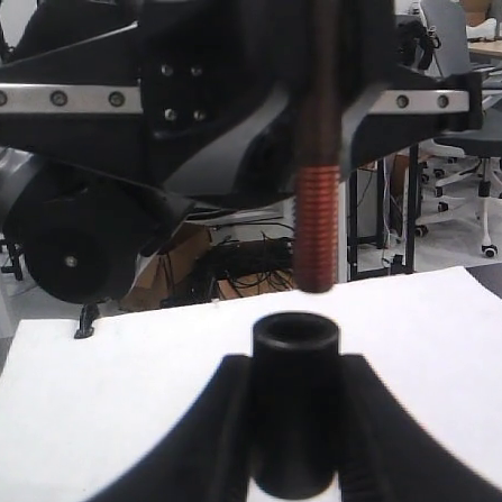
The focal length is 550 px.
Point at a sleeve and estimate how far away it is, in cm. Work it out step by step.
Location: (294, 411)
Edges: (295, 312), (295, 500)
Size in the image = 500 - 312 = 188 px
Physical size ≈ 3.6 cm
Distance = focal length * physical size / size in the image = 550 * 3.6 / 188 = 10.5 cm
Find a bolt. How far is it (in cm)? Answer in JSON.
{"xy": [315, 224], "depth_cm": 11.6}
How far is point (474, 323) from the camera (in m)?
0.656
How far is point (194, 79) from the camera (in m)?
0.153
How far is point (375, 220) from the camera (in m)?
2.555
